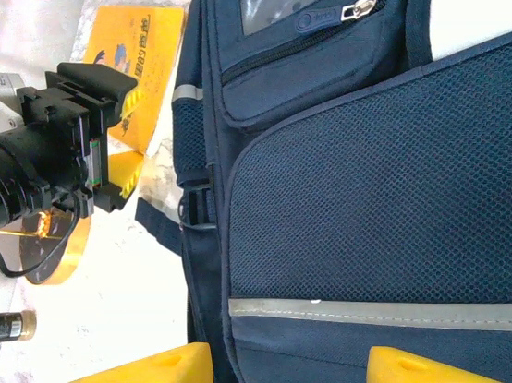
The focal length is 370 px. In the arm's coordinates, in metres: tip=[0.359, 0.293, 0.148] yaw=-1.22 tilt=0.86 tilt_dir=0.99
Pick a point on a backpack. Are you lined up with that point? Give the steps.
Backpack: pixel (408, 203)
Where the gripper would land if it went straight down: (387, 343)
Error right in the image ≈ 0.013 m
Error up in the image ≈ 0.057 m
Image right, in the arm's axes = (cos(yaw), sin(yaw)) = (cos(-1.22), sin(-1.22)) = (0.344, -0.939)
Image up, in the arm's axes = (-sin(yaw), cos(yaw)) = (0.939, 0.344)
Move = error right × image right + error up × image up = 0.013 × (0.344, -0.939) + 0.057 × (0.939, 0.344) = (0.058, 0.007) m
New position = tip + move = (0.359, 0.293) + (0.058, 0.007) = (0.417, 0.300) m
Distance to move = √(0.058² + 0.007²) = 0.058 m
Lined up (within 0.02 m)? 0.058 ≥ 0.02, so no
